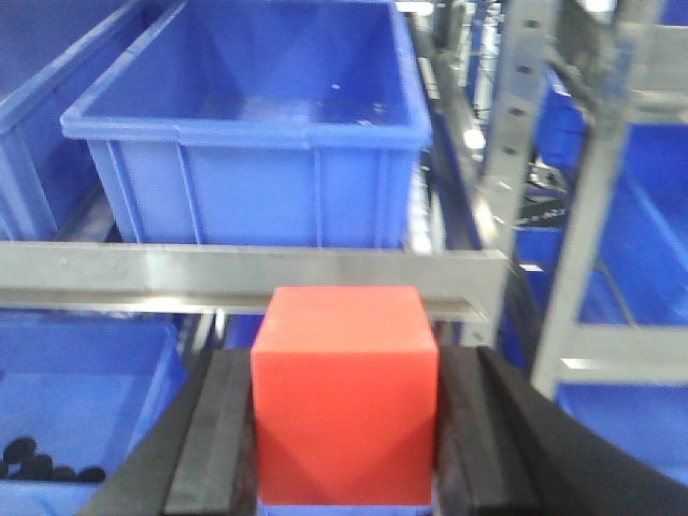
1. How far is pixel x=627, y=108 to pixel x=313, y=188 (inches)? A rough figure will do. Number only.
14
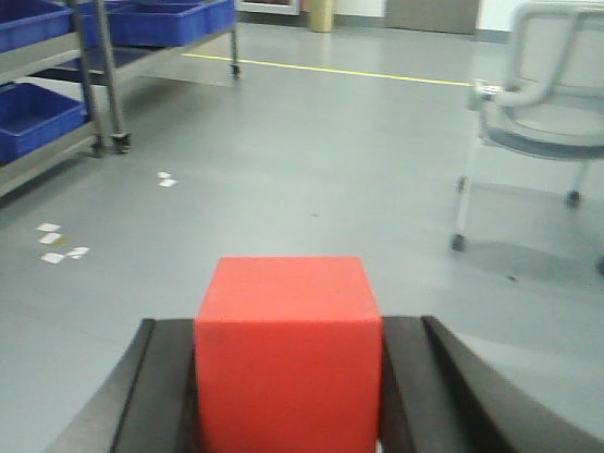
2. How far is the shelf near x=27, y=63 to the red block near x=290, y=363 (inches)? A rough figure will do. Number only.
93
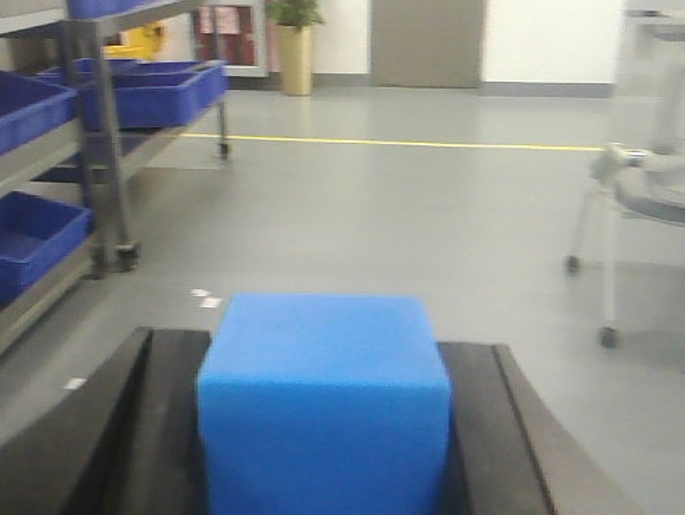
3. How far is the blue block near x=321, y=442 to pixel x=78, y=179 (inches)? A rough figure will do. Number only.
96
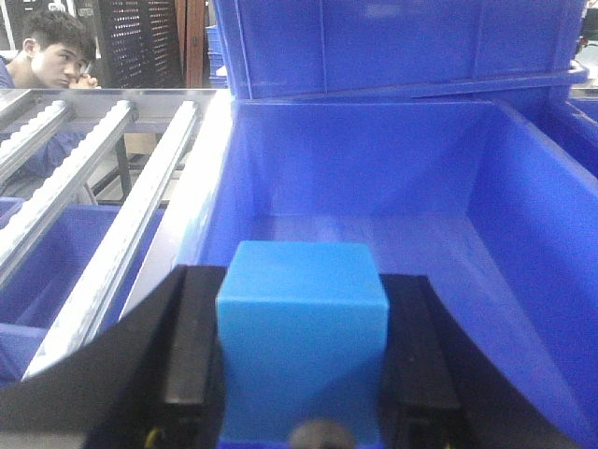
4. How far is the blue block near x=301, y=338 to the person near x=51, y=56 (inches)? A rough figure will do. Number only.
61
